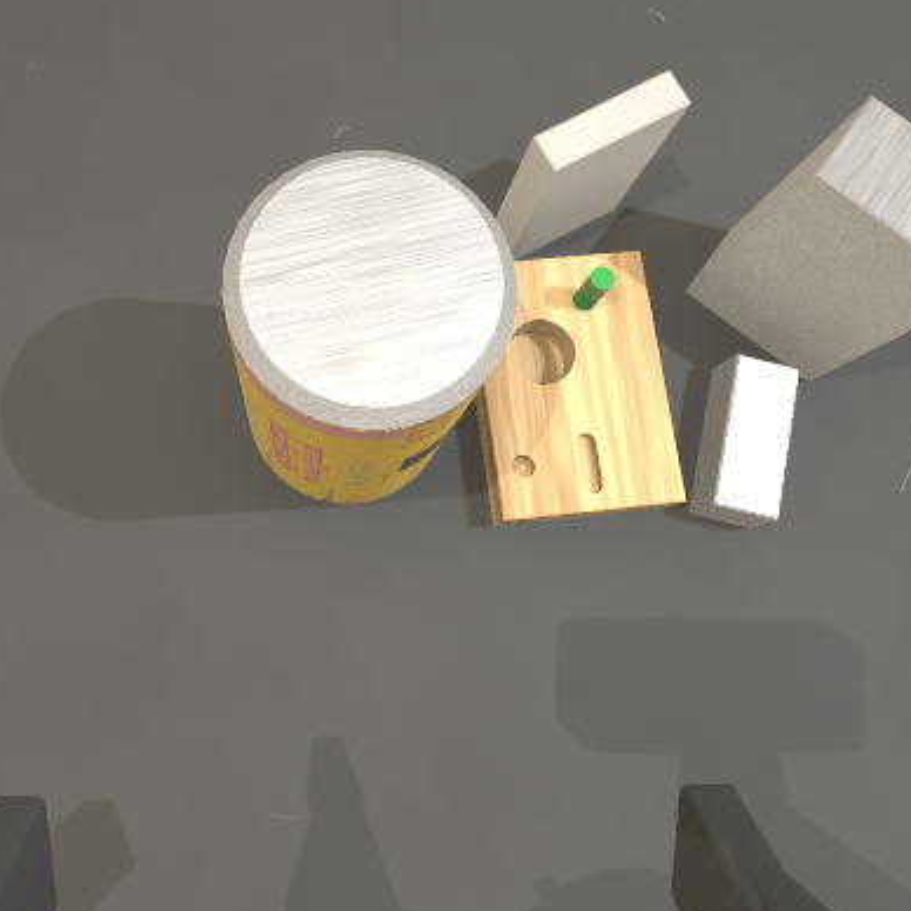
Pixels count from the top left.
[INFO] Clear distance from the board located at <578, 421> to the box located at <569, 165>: 0.4 cm
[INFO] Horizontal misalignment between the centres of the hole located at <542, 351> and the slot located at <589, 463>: 4.0 cm
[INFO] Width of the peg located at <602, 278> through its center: 0.8 cm
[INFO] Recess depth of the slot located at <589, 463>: 0.5 cm
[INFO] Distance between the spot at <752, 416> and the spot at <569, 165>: 10.7 cm
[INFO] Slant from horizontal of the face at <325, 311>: 0 deg
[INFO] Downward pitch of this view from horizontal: 76 deg
